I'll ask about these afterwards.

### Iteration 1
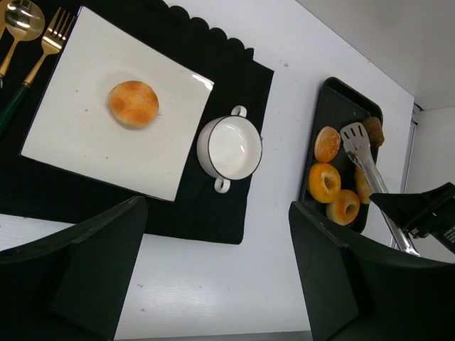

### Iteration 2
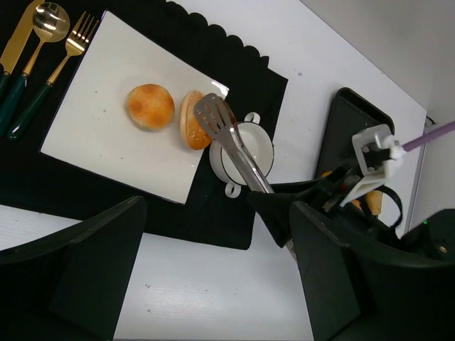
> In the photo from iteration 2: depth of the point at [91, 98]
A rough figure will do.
roughly 0.38 m
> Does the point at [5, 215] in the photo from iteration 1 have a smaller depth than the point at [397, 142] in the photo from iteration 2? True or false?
false
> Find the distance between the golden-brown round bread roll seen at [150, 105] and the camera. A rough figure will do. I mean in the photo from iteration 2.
roughly 0.39 m
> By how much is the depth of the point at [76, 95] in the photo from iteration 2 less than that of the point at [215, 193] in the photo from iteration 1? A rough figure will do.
0.12 m
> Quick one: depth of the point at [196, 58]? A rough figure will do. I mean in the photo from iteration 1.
roughly 0.46 m
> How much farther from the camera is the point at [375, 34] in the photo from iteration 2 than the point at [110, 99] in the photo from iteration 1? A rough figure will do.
0.24 m
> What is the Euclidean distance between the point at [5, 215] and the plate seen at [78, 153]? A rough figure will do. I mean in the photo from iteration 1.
roughly 0.12 m
